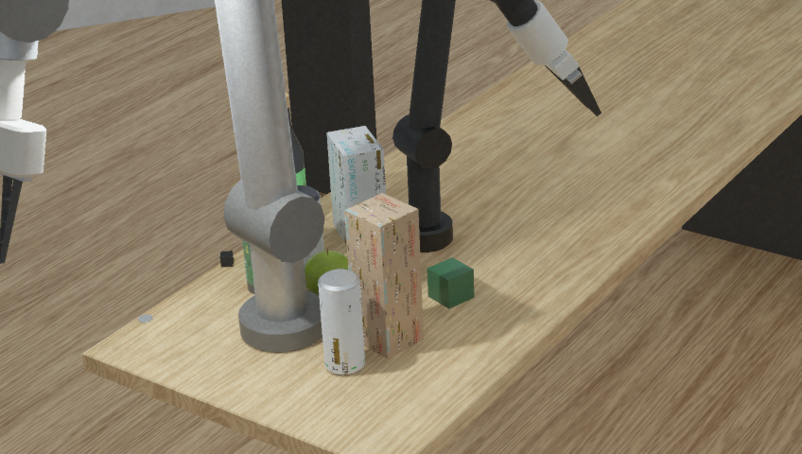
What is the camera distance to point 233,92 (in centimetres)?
188.6

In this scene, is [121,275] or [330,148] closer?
[330,148]

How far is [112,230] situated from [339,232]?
1.73 metres

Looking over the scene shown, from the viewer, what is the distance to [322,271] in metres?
2.11

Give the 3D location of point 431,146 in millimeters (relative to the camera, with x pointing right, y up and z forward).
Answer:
(44, 116, 2184)

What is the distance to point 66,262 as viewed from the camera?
3774 millimetres

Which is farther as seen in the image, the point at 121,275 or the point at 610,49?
the point at 121,275

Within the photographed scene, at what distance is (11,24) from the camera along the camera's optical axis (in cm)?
162.1

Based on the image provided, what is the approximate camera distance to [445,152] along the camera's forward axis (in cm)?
220.2

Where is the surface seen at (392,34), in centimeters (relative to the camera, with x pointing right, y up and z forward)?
(-2.7, 64.2, 507.2)

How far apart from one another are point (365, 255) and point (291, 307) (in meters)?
0.14

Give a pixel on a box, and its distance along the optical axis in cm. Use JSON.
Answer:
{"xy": [354, 171], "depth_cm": 221.7}

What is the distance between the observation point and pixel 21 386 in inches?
129.58

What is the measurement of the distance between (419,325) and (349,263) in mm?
130

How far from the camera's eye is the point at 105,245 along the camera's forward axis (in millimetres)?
3844

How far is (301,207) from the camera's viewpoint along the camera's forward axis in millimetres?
1959

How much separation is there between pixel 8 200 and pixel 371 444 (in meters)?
0.52

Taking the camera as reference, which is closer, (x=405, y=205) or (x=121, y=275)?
(x=405, y=205)
